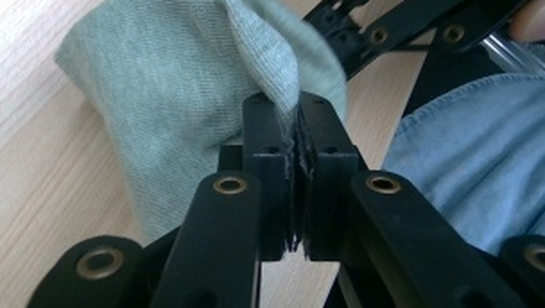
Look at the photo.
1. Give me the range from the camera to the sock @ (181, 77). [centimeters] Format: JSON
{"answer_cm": 11}
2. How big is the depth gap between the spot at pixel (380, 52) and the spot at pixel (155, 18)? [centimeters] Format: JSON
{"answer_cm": 2}
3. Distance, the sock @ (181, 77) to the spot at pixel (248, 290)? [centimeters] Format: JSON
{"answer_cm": 7}
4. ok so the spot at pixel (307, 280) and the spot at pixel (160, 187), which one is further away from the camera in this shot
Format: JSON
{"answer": "spot at pixel (307, 280)"}
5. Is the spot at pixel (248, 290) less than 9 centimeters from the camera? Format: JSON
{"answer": true}
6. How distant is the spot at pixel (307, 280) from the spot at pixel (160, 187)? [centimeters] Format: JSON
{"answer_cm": 8}
